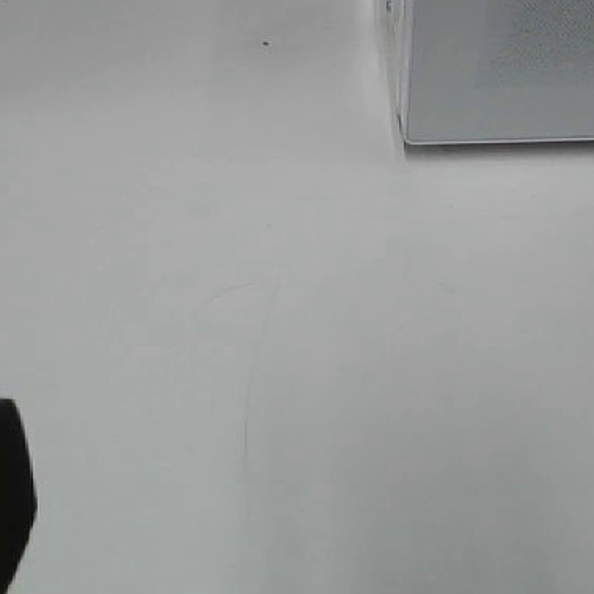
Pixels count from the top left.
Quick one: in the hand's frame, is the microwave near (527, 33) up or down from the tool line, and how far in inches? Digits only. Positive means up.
1.7
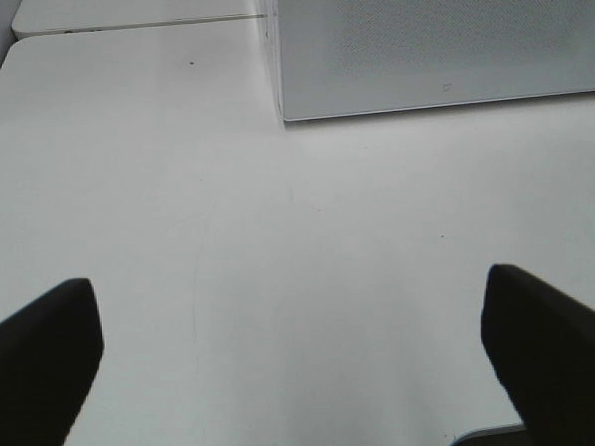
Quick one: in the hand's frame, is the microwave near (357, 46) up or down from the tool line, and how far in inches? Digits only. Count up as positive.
1.6
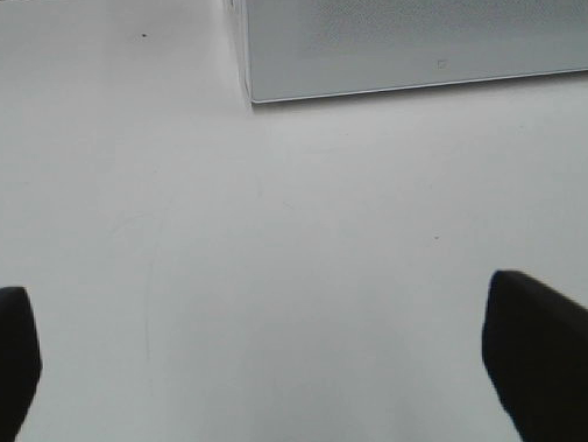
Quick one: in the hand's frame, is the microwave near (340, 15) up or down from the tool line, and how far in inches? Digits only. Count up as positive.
1.6
